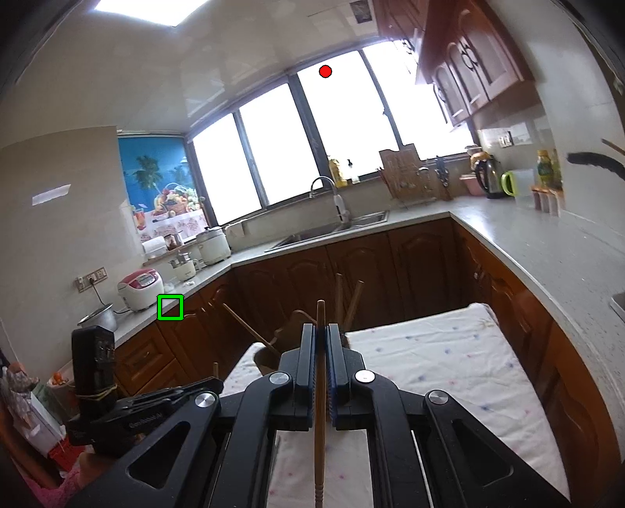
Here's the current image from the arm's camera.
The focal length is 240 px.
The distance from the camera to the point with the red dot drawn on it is 5 feet.
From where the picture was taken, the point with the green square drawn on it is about 3 feet away.
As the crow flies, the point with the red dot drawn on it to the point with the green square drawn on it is 6 feet.
